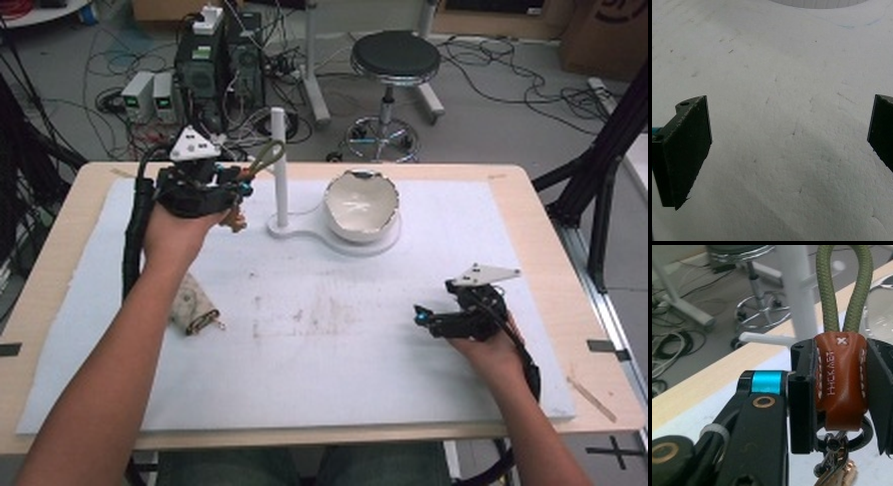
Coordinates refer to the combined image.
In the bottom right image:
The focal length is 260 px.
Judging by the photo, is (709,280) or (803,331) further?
(709,280)

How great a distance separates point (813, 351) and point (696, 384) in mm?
337

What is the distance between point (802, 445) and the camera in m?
0.09

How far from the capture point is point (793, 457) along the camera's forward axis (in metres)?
0.29

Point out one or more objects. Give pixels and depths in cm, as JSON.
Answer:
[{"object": "keychain", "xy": [839, 380], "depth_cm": 9.6}]

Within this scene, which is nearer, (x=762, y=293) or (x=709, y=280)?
(x=762, y=293)

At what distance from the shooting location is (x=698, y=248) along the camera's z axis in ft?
5.19

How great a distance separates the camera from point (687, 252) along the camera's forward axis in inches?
62.05

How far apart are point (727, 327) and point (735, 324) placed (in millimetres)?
50

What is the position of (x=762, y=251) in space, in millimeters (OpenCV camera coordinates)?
(-36, -436, 1011)

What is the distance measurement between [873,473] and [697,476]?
247 millimetres

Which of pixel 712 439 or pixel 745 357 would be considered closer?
pixel 712 439

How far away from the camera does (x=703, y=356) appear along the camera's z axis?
4.533 ft

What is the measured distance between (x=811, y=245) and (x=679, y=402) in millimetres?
1966

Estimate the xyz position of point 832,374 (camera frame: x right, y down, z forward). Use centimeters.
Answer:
(2.3, 0.3, 9.7)

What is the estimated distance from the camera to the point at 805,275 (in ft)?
0.57

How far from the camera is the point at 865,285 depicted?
0.12 meters

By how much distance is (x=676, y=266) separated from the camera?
7.071 ft
